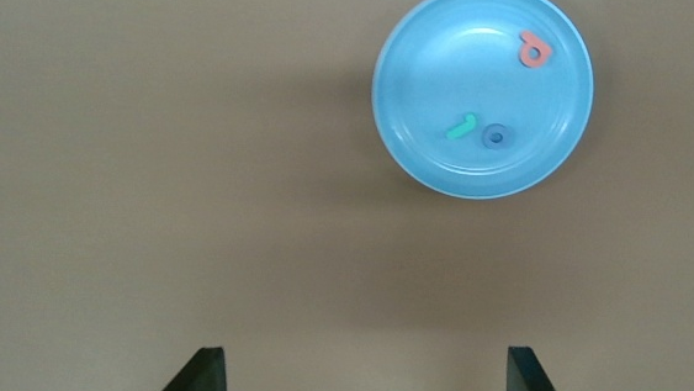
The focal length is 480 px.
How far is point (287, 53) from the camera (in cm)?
45.3
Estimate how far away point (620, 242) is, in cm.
50.0
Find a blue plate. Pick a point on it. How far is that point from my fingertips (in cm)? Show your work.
Where the fingertips would meet: pixel (368, 357), depth: about 16.4 cm
Blue plate: pixel (483, 85), depth: about 44.9 cm
Forward = object depth - fingertip depth = 44.9 - 16.4 = 28.5 cm
Right of the fingertips: about 9.1 cm
Down from the fingertips: about -14.8 cm
Total distance = sqrt(forward^2 + right^2 + down^2) = sqrt(28.5^2 + 9.1^2 + (-14.8)^2) = 33.4 cm
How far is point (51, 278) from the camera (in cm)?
56.5
